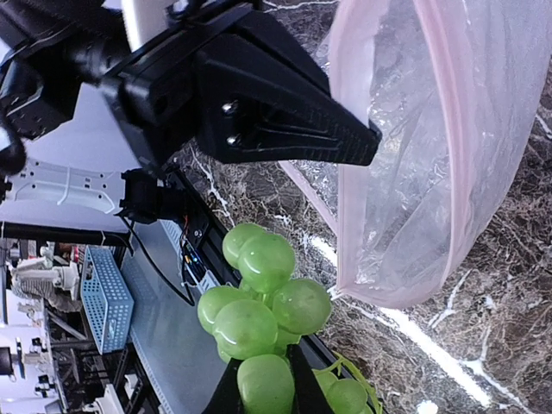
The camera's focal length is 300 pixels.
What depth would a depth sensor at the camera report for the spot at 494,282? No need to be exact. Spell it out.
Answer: twenty-two centimetres
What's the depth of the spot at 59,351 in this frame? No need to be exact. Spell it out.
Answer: two hundred forty centimetres
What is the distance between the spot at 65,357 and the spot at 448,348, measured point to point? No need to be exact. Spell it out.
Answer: three hundred fifty-nine centimetres
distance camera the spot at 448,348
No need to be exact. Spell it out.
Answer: twenty-three centimetres
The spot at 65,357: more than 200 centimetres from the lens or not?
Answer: yes
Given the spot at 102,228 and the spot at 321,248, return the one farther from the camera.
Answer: the spot at 102,228
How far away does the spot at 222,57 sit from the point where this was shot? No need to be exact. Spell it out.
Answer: ten centimetres
